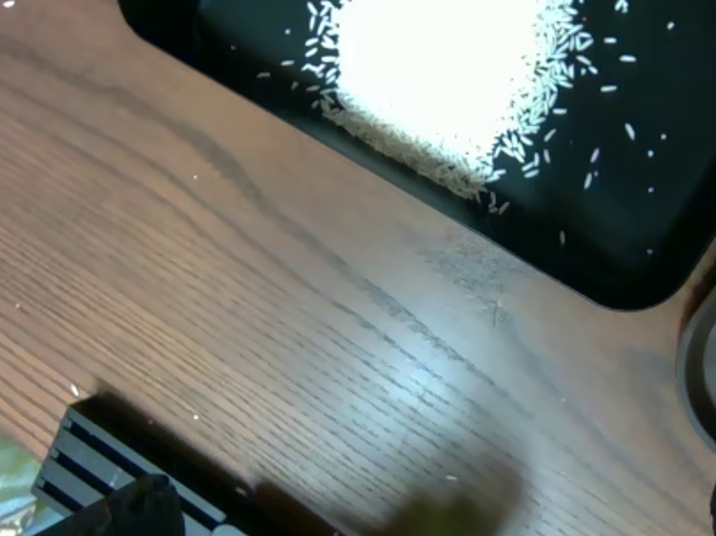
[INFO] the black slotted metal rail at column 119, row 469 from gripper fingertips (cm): 27.6
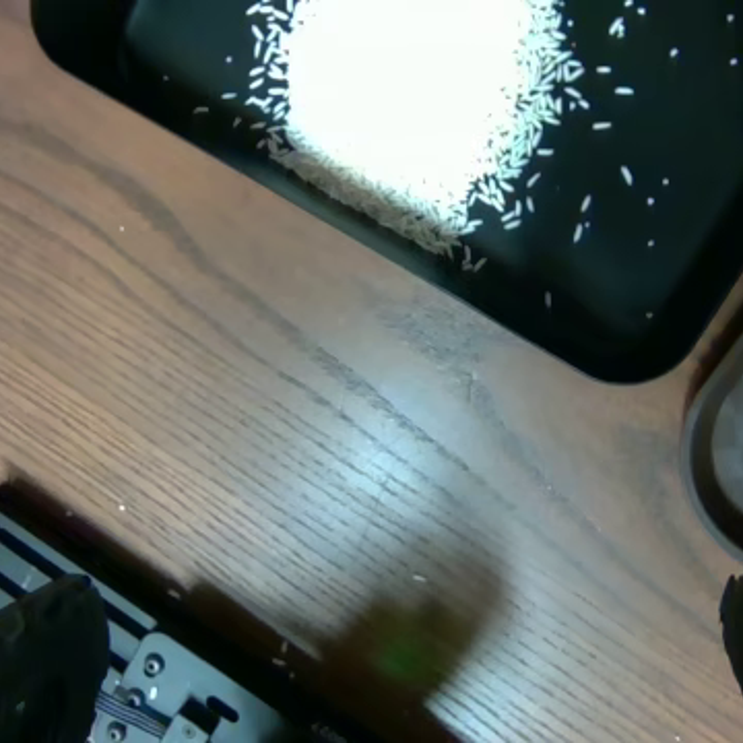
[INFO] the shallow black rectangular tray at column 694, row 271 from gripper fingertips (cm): 19.9
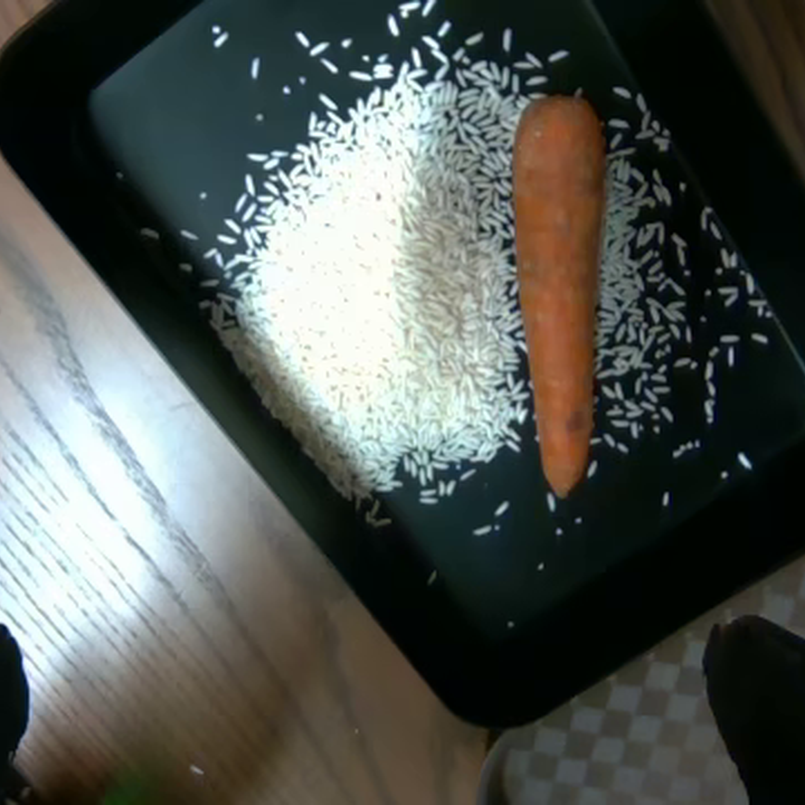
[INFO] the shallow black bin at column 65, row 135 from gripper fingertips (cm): 20.8
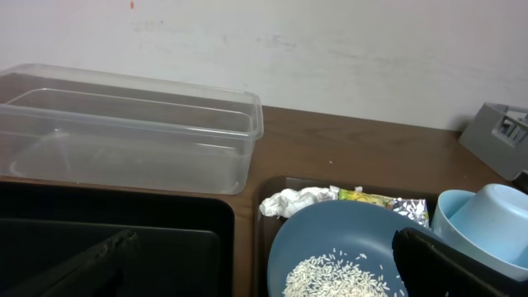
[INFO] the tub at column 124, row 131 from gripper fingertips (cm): 25.3
